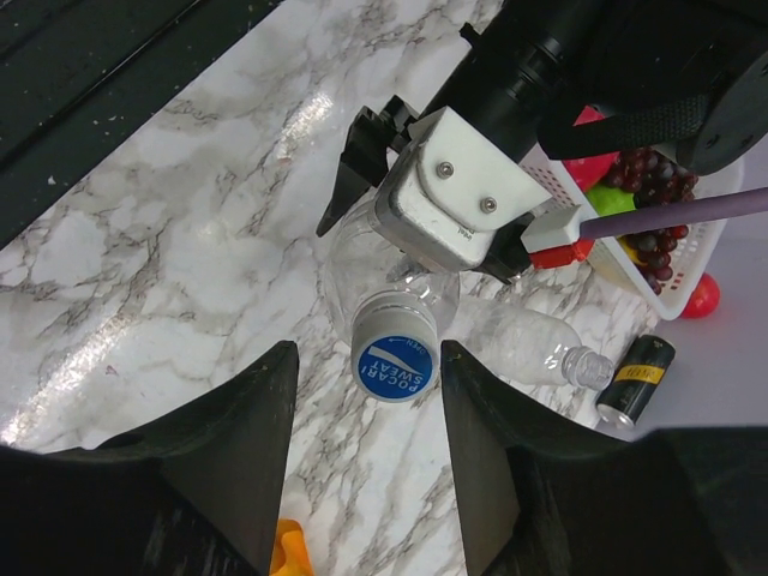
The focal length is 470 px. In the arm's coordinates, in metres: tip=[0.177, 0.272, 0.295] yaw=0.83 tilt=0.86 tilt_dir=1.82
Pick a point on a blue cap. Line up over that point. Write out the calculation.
Blue cap: pixel (394, 361)
Where the gripper would land: (364, 350)
Gap right in the image ≈ 0.009 m
Gap up in the image ≈ -0.004 m
Image right, in the arm's axes = (cos(yaw), sin(yaw)) = (cos(0.83), sin(0.83)) = (0.675, 0.738)
Image up, in the arm's axes = (-sin(yaw), cos(yaw)) = (-0.738, 0.675)
Move = gap right × image right + gap up × image up = 0.009 × (0.675, 0.738) + (-0.004) × (-0.738, 0.675) = (0.009, 0.004) m
Target = tip + move = (0.177, 0.272) + (0.009, 0.004) = (0.186, 0.276) m
Distance to move = √(0.009² + 0.004²) = 0.010 m
Lined up already (within 0.02 m)? 0.010 < 0.02, so yes
